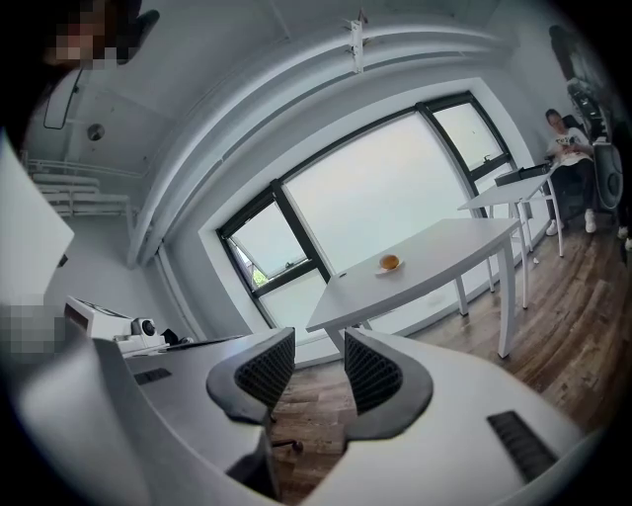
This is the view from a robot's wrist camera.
Query: I'd like the distance from the camera to the spot at (204, 287). In feet, please. Digits only.
Result: 4.7
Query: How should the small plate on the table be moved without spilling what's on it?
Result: Grip it gently by the rim and keep it level while lifting it slowly.
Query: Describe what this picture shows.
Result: A fisheye view of a room with white tables, a wooden floor, a large dark-framed window and a person sitting on the right, with a gripper's two dark-padded jaws in front.
Query: Hey, which is nearer the camera, the spot at (194, 145) or the bun seen at (390, 262)?
Result: bun seen at (390, 262)
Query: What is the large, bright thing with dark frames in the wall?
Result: A window
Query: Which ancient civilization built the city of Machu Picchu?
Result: The Inca built Machu Picchu in the 15th century.
